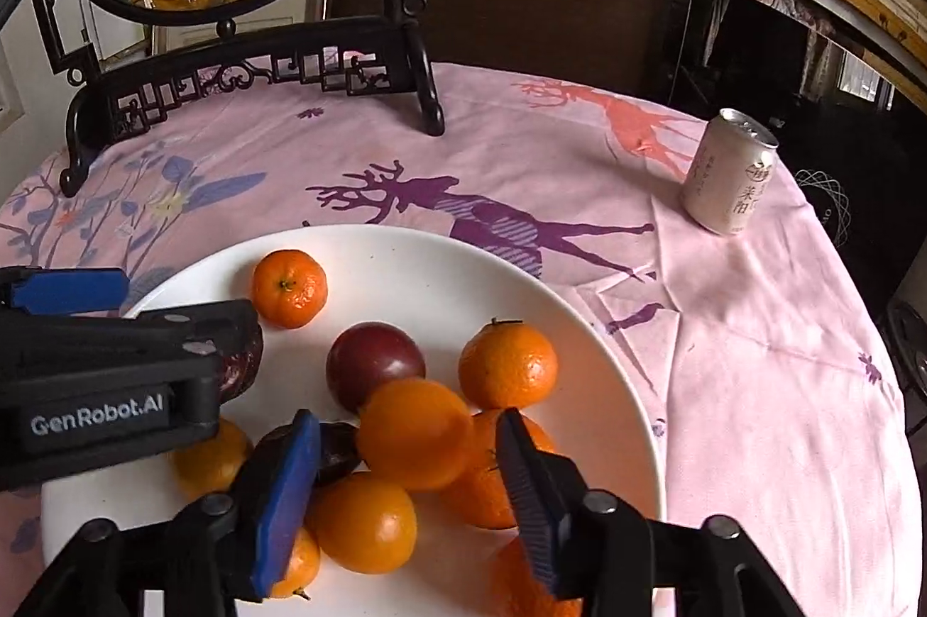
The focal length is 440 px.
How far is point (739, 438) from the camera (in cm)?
17.3
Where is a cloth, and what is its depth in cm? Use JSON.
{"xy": [749, 347], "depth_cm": 20.4}
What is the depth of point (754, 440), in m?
0.171
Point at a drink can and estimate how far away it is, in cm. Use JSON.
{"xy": [734, 161], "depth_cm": 23.9}
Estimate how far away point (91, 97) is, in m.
0.326
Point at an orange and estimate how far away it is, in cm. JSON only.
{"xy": [414, 436], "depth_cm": 13.3}
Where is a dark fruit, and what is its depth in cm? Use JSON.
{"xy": [367, 356], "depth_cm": 16.7}
